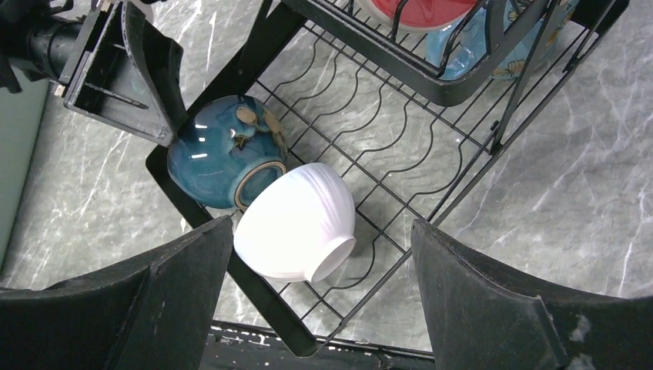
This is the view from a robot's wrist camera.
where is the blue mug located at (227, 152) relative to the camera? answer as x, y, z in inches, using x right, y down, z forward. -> (-3.6, -1.1, 11.6)
